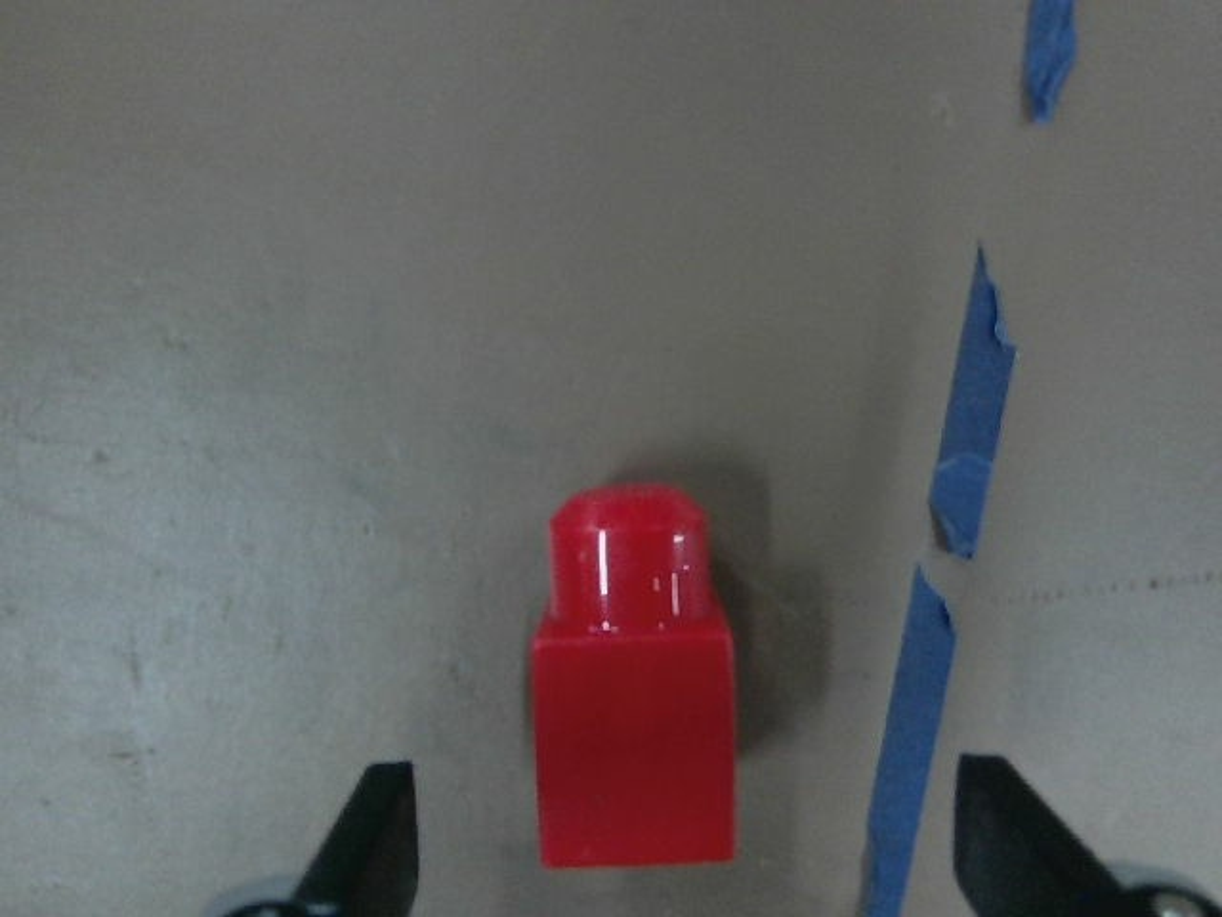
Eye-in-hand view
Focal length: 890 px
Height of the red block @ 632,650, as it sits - 3 cm
